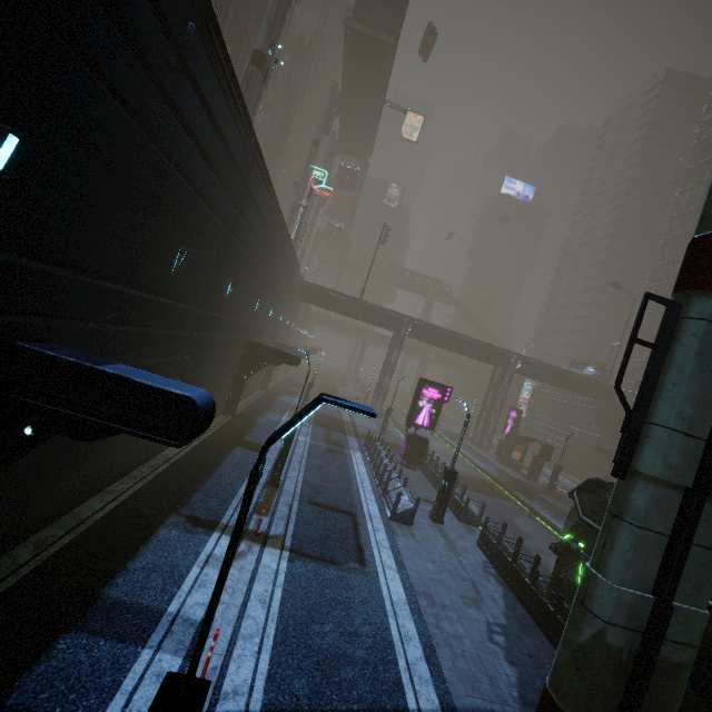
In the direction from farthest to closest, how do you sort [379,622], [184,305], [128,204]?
[184,305], [379,622], [128,204]

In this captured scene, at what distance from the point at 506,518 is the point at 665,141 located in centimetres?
9213

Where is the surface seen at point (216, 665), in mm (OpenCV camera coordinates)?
(-2514, 5579, 6410)

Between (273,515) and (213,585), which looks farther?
(273,515)

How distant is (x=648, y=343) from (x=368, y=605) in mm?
8860

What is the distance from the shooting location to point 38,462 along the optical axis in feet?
25.1

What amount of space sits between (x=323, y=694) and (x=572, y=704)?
4456mm

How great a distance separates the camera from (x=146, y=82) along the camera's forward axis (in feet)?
22.6

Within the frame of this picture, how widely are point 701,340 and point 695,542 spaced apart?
3.63 meters

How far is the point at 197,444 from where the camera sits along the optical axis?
639 inches

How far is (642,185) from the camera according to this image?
245 feet

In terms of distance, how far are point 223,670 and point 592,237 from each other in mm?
96974

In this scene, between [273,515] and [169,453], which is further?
[169,453]

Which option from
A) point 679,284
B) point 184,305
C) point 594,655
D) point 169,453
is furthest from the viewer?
point 169,453

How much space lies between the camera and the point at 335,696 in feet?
21.5

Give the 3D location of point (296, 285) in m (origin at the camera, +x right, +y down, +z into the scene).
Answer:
(-6.21, -7.37, 37.16)

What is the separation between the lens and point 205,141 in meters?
9.76

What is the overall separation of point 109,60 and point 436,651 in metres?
13.6

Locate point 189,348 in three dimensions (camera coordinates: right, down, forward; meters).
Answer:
(-6.29, -0.27, 13.47)

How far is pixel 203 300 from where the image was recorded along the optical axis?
13.8m

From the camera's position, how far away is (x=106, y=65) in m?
5.88

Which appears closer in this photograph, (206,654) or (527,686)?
(206,654)

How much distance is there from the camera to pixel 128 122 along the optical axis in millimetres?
6770
